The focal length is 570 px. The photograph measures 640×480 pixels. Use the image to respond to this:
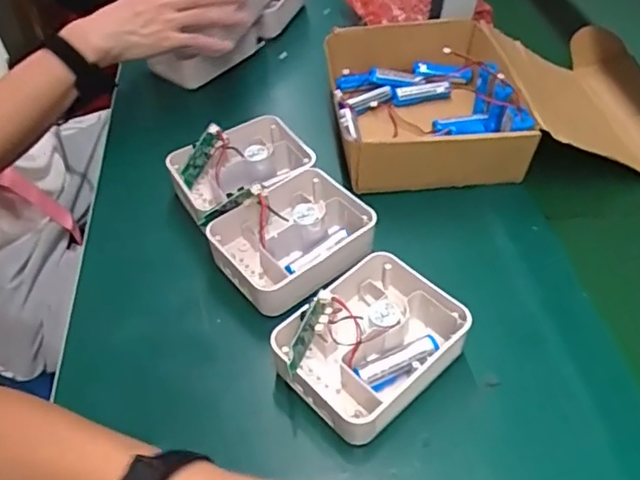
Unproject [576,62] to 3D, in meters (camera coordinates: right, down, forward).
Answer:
(0.320, -0.223, 0.735)

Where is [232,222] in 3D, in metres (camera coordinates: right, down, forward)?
(-0.081, -0.016, 0.525)

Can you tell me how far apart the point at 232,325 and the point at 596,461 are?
28.9 cm

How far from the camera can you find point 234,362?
1.523ft

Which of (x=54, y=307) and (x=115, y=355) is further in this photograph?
(x=54, y=307)

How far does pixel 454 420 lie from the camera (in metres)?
0.423

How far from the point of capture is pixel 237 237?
0.537 metres

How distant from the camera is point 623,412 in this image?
44.1cm

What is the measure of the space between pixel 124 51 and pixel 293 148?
8.81 inches

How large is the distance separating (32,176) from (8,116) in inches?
8.51

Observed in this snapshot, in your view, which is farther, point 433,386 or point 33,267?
point 33,267

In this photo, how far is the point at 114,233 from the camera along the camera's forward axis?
1.935 ft

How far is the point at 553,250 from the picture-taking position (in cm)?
55.3

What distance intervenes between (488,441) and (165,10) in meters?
0.528

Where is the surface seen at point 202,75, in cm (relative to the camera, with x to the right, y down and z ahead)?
(-14.6, -20.5, 70.6)

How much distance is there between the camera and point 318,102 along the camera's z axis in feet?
2.603

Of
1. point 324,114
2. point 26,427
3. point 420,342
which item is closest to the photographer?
point 26,427

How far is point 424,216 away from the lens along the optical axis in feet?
1.866

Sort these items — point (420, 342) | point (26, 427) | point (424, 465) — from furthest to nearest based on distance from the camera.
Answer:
point (420, 342), point (424, 465), point (26, 427)

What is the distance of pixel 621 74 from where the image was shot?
71.0cm

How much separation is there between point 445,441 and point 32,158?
695mm

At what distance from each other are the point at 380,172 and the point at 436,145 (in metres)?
0.058

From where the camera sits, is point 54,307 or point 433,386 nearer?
point 433,386
